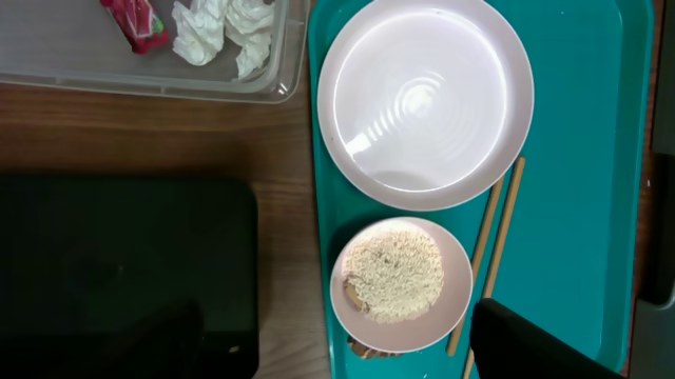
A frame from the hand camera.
How far is the red wrapper near (132, 22) displaced sideways from the gripper fingers?
A. right by 15.2 cm
B. left by 15.2 cm
-> B
How far above or below the gripper's pointing line does the red wrapper near (132, 22) sit in the in-hand camera?
A. up by 7.4 cm
B. down by 7.4 cm
-> A
Estimate the distance from the camera to the red wrapper near (132, 22).
A. 25.0 cm
B. 46.8 cm
C. 13.4 cm
D. 7.1 cm
-> A
